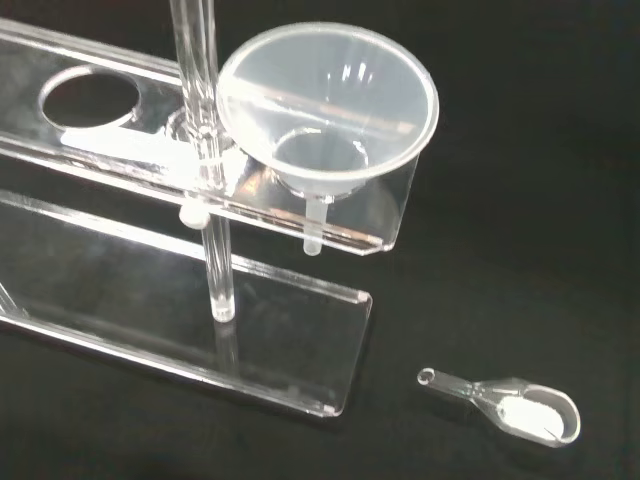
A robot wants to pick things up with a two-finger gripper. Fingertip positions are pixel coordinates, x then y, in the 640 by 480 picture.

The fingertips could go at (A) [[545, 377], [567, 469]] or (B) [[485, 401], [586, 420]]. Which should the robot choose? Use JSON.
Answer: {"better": "A", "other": "finger_hits_object"}

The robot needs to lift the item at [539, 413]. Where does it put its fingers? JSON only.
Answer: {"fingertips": [[514, 439], [531, 376]]}

